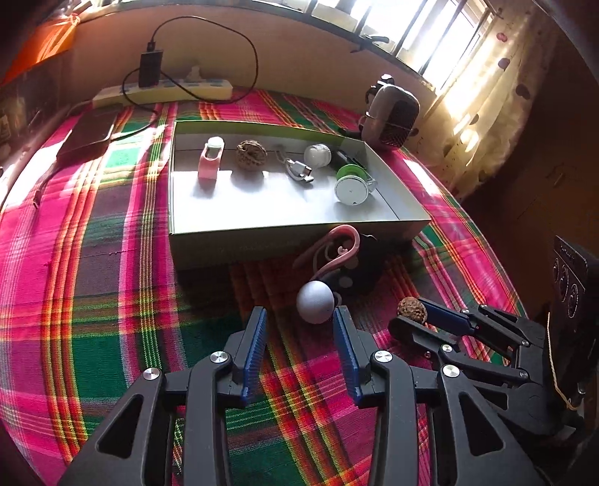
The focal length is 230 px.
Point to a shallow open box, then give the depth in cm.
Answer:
(240, 239), 12.9 cm

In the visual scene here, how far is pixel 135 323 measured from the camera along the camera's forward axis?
0.104 m

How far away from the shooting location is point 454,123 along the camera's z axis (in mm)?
566

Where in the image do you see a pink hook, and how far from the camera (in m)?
[355, 242], 0.144 m

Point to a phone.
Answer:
(92,131)

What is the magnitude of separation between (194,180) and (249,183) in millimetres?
51

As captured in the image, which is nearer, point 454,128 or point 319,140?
point 319,140

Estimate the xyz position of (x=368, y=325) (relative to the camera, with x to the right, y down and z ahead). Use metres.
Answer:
(0.050, 0.052, 0.158)

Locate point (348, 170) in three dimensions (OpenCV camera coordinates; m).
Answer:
(0.052, -0.089, 0.231)

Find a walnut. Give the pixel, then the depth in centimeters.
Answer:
(251,154), 19.7 centimeters

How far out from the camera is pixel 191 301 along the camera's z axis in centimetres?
12.6

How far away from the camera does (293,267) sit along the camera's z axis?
0.164 m

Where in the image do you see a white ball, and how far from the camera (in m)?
[315,301], 0.131 m

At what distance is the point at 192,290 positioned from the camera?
5.10 inches

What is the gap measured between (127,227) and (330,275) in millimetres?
151

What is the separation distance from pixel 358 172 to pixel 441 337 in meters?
0.180

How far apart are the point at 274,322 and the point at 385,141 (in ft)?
1.263

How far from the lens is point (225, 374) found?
0.233 feet

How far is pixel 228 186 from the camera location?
0.190 m

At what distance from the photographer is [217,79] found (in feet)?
1.073

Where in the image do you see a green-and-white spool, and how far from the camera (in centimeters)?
(352,185), 21.6 centimeters

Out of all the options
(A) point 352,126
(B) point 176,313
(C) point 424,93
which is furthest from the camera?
(C) point 424,93

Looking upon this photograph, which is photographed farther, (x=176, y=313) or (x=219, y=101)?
(x=219, y=101)
